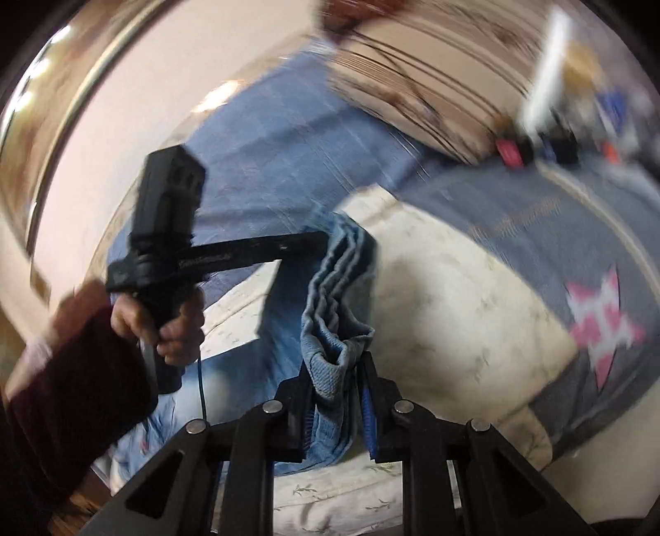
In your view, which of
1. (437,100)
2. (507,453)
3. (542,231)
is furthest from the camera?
(437,100)

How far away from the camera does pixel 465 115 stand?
0.258 meters

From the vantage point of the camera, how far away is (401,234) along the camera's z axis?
0.288 m

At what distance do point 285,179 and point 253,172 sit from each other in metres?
0.080

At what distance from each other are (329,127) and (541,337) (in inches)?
20.55

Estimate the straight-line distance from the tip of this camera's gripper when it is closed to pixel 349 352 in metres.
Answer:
0.021

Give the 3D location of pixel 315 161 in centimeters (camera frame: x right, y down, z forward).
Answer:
(-3.8, -27.0, 48.2)

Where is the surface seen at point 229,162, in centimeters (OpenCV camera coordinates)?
(-24.5, -30.1, 50.8)

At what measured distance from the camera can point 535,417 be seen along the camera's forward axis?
4.28 inches

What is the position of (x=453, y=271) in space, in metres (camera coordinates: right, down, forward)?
(0.102, -0.016, 0.201)

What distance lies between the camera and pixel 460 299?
178 mm

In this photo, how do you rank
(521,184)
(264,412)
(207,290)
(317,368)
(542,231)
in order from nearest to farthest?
(264,412), (317,368), (542,231), (521,184), (207,290)

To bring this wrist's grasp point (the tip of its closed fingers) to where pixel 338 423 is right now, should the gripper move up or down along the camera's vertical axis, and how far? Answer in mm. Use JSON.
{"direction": "down", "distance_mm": 30}

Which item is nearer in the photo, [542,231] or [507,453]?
[507,453]

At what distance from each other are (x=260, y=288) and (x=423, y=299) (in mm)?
329

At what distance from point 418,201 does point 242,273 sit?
0.434m

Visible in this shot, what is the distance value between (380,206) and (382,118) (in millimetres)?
173

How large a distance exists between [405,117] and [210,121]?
0.498 meters

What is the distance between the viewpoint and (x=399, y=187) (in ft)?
1.534

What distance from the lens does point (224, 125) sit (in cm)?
48.6

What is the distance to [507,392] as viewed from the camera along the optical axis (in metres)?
0.125

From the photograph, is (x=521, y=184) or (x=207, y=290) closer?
(x=521, y=184)

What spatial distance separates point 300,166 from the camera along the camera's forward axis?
1.605 feet

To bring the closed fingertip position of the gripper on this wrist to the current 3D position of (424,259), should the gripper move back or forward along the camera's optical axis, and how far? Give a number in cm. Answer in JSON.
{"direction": "forward", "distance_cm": 10.6}

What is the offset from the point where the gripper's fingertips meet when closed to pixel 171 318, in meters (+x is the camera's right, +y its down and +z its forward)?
(-0.122, -0.016, 0.031)

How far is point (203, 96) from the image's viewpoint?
608 millimetres
